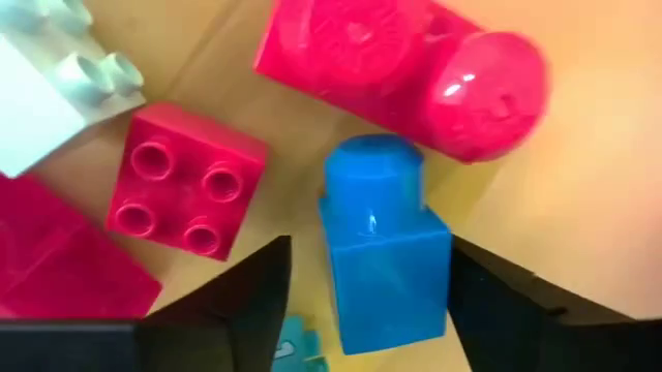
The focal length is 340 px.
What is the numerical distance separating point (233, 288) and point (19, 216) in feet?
0.21

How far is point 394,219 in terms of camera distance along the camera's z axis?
0.261 ft

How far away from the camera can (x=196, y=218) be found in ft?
0.27

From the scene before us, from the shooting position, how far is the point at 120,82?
75mm

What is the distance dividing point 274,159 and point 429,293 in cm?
5.9

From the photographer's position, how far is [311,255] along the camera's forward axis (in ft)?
0.39

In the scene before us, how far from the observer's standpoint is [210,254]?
8.3 centimetres

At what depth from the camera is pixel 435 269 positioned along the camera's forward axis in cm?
8.2

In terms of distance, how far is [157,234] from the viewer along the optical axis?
8.1 centimetres

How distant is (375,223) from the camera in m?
0.08

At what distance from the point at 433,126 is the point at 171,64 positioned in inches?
2.79

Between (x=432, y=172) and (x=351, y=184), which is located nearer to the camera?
(x=351, y=184)

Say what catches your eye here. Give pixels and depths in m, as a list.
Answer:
- blue block [383, 253]: 0.079 m
- tray among red blocks [187, 191]: 0.080 m

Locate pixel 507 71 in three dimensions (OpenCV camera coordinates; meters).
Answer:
(0.032, -0.022, 0.061)

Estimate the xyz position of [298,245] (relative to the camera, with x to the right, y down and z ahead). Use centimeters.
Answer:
(-1.2, 2.0, 11.7)

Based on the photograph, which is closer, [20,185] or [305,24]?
[305,24]

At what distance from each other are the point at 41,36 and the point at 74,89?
13mm
